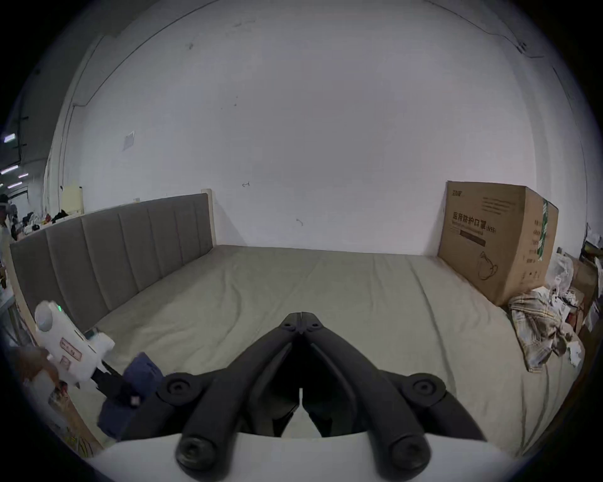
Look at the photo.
estimated depth of the spot at pixel 451,245	81.6 cm.
closer to viewer the spot at pixel 403,131 vs the spot at pixel 332,294	The spot at pixel 332,294.
the spot at pixel 317,351 depth estimate	7.3 cm.
the spot at pixel 329,289 distance to camera	63.5 cm.
